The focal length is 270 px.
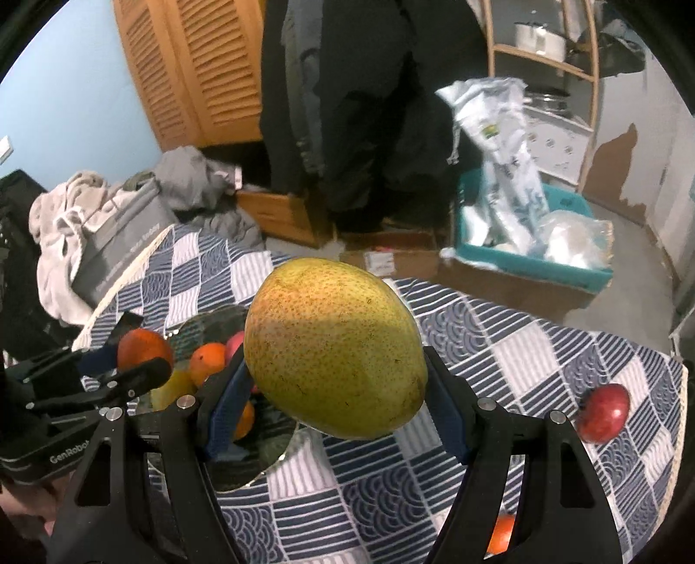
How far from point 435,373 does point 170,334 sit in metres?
0.42

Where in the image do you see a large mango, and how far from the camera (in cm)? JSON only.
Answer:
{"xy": [334, 347], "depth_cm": 8.7}

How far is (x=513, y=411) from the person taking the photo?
230 mm

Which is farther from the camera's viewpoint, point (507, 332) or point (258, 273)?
point (258, 273)

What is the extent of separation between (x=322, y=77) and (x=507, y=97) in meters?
0.37

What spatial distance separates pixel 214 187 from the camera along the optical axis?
31.25 inches

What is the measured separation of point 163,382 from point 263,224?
909 mm

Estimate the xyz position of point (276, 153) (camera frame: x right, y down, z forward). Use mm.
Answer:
(-149, -318, 604)

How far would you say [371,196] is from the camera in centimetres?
59.2

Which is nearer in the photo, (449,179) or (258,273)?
(258,273)

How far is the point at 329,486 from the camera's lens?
200mm

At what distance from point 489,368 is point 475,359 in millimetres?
21

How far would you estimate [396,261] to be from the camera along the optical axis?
2.302 feet

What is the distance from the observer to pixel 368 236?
2.648 ft

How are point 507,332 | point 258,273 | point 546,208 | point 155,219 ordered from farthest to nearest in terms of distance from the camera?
point 155,219, point 546,208, point 258,273, point 507,332

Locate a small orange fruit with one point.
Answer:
(502, 534)

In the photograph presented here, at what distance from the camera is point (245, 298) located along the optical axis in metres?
0.40

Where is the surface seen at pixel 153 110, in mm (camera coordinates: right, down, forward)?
(-769, -718, 759)

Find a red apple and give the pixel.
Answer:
(604,412)

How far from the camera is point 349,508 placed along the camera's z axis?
18.7cm
